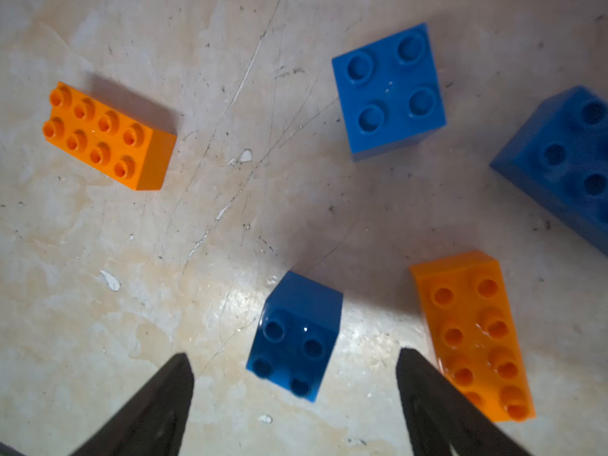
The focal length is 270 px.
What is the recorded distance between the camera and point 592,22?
0.367 feet

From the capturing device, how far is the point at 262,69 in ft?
0.45

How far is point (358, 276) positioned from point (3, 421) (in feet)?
0.98

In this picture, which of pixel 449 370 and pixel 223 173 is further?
pixel 223 173

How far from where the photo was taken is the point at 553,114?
102 millimetres

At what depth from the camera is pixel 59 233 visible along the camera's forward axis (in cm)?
17.3

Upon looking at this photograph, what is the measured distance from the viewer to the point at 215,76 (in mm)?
142

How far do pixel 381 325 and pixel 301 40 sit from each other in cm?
14.1

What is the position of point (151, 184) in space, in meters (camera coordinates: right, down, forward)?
(-0.086, -0.023, 0.146)

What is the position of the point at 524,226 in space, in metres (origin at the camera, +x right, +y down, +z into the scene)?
(0.099, -0.001, 0.126)

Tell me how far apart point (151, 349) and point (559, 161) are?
225 mm

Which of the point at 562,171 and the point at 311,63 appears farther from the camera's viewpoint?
the point at 311,63

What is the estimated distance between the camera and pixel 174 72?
145 mm

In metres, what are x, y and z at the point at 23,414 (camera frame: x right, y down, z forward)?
(-0.218, 0.134, 0.200)

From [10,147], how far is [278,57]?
0.635 ft

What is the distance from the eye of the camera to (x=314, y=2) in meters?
0.13

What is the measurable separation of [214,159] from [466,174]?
12.7 centimetres

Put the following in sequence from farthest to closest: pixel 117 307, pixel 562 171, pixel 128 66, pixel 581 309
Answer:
pixel 117 307
pixel 128 66
pixel 581 309
pixel 562 171

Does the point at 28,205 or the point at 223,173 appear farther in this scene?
the point at 28,205

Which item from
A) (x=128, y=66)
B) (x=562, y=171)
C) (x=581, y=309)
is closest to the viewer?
(x=562, y=171)

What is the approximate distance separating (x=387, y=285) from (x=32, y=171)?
23.7 centimetres

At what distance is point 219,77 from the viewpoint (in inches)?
5.56

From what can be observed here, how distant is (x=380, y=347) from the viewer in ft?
0.47
